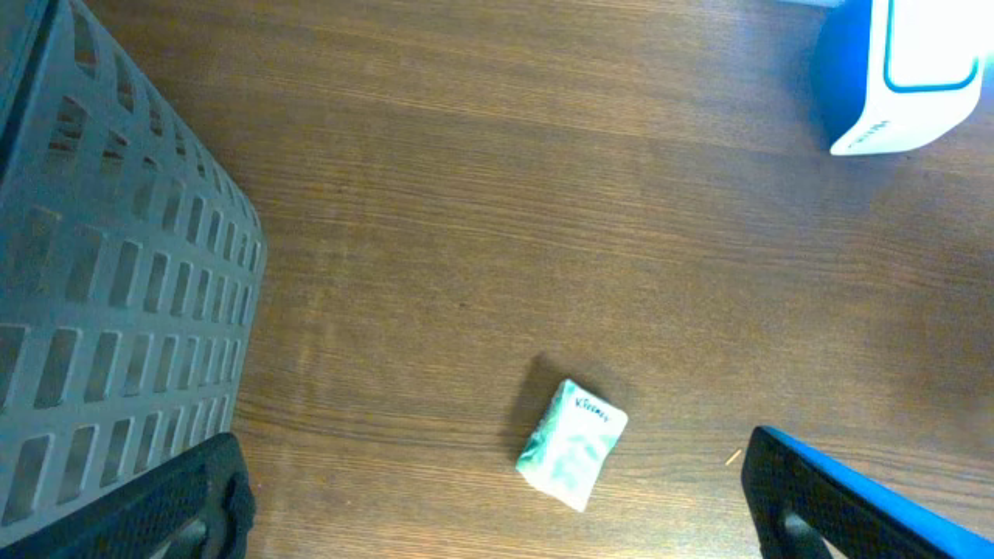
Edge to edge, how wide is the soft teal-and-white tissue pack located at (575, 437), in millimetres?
51
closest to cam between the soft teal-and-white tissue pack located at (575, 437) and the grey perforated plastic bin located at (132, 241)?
grey perforated plastic bin
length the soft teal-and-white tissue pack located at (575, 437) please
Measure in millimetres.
78
